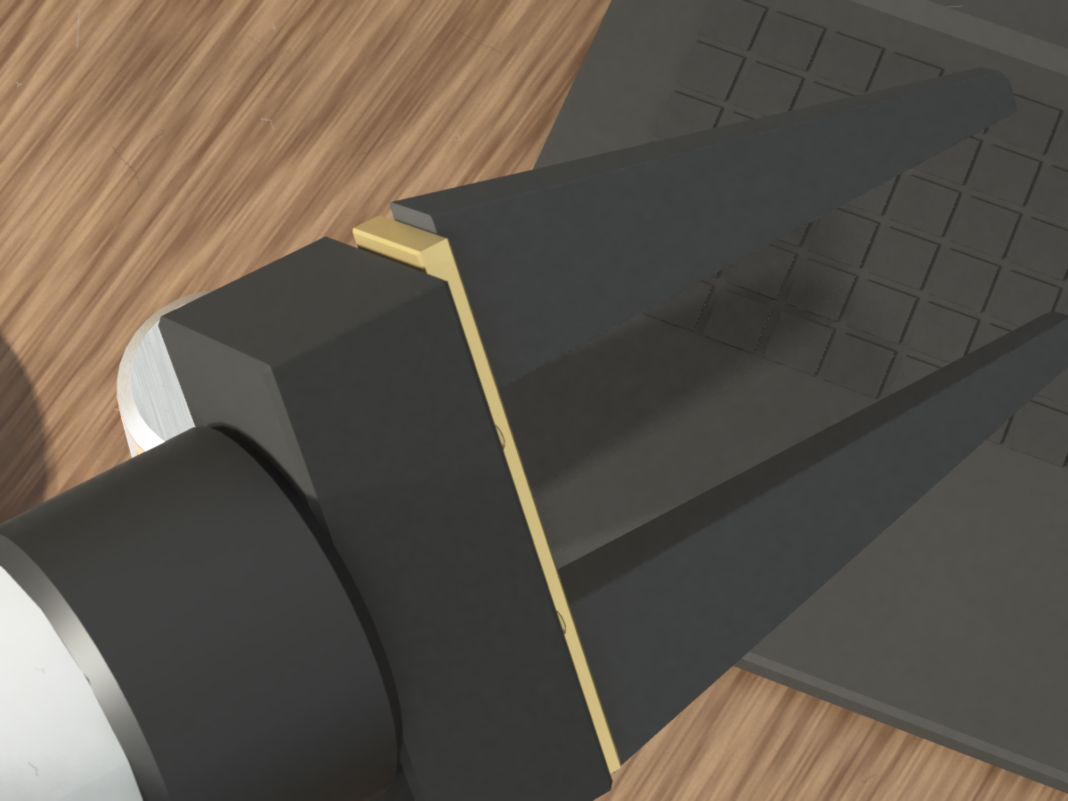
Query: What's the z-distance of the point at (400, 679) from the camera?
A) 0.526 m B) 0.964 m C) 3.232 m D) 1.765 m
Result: A) 0.526 m
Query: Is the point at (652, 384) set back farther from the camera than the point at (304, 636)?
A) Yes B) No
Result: A) Yes
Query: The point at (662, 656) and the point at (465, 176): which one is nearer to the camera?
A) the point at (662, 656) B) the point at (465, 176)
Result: A) the point at (662, 656)
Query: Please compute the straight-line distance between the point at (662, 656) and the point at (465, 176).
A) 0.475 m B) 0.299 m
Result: A) 0.475 m
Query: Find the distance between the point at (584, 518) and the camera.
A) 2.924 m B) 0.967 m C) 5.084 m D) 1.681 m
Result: B) 0.967 m
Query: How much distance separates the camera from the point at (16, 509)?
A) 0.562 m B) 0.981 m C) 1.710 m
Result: B) 0.981 m
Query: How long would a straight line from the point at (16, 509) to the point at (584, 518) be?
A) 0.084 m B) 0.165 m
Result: B) 0.165 m
